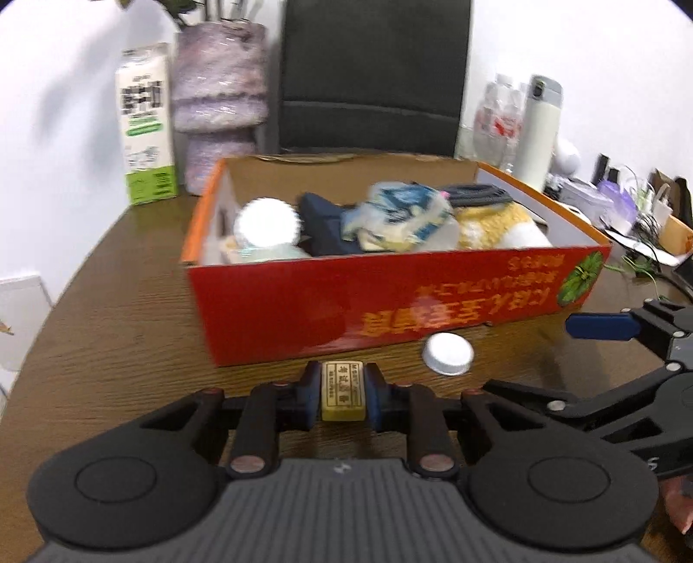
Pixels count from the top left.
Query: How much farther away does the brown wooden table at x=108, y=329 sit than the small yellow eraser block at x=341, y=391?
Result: 6.3 cm
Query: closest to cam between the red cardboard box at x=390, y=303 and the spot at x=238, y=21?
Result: the red cardboard box at x=390, y=303
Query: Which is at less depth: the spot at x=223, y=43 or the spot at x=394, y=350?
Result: the spot at x=394, y=350
